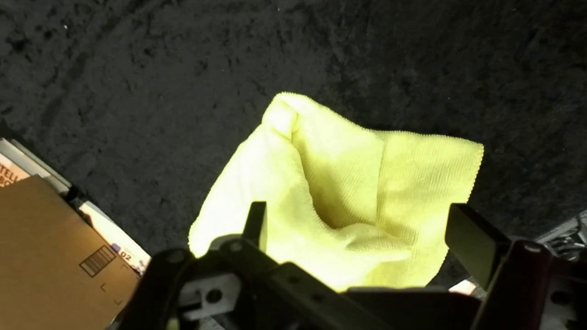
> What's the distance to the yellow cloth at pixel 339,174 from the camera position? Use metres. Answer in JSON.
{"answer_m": 0.219}
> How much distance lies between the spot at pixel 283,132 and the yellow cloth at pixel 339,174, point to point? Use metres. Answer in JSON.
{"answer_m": 0.046}
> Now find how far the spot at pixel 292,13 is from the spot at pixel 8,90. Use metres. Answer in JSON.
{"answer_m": 0.251}
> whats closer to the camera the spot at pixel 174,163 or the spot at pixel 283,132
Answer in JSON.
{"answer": "spot at pixel 283,132"}
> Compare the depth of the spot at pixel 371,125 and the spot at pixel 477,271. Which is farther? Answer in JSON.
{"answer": "spot at pixel 371,125"}
